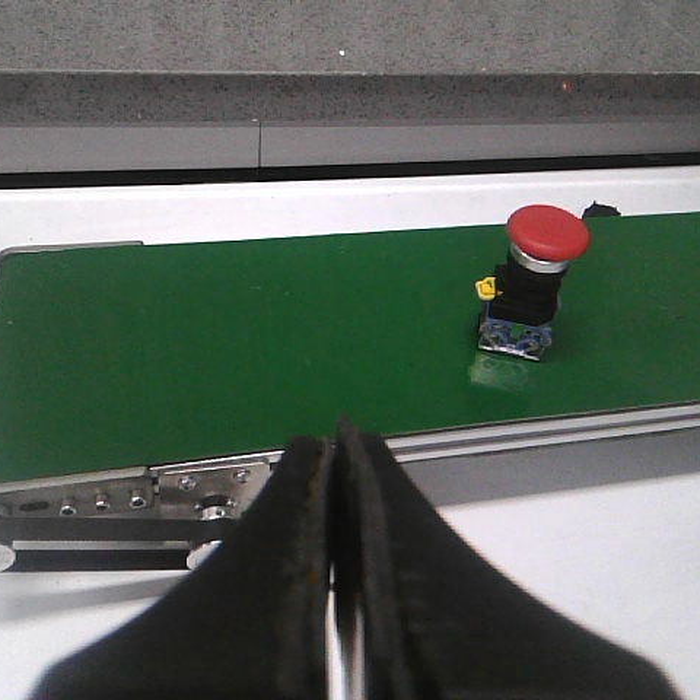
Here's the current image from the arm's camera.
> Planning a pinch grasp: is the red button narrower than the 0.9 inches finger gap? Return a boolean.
false
